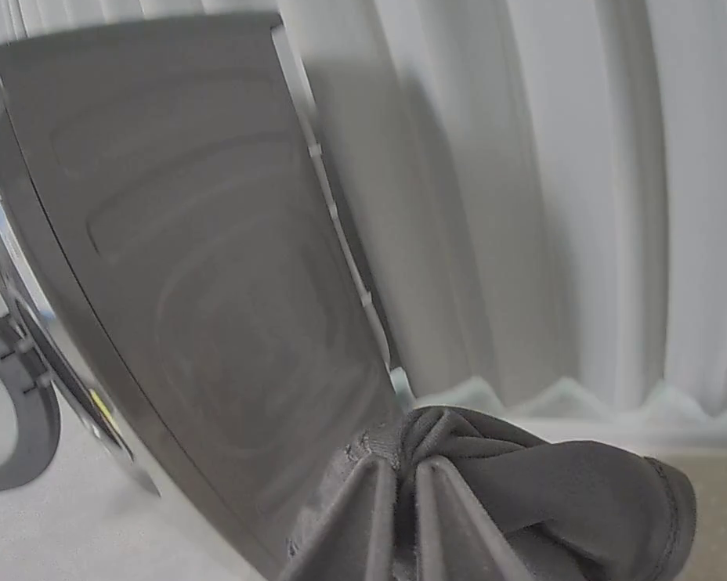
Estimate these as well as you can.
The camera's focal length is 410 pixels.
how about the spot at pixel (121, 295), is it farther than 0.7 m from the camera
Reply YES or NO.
NO
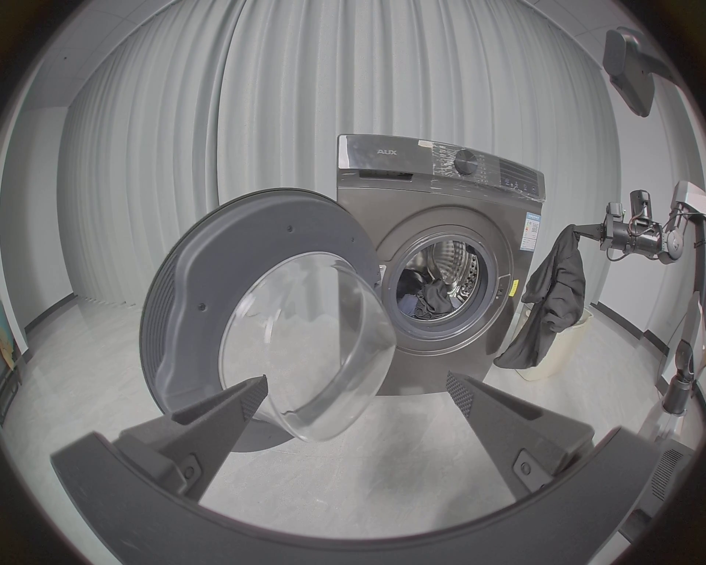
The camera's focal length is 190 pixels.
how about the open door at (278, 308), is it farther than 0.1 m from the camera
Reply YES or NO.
YES
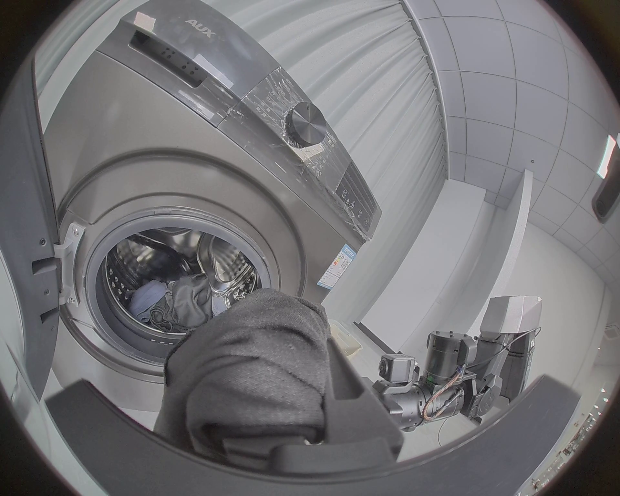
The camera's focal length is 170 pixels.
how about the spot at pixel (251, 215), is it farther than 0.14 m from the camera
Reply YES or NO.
YES
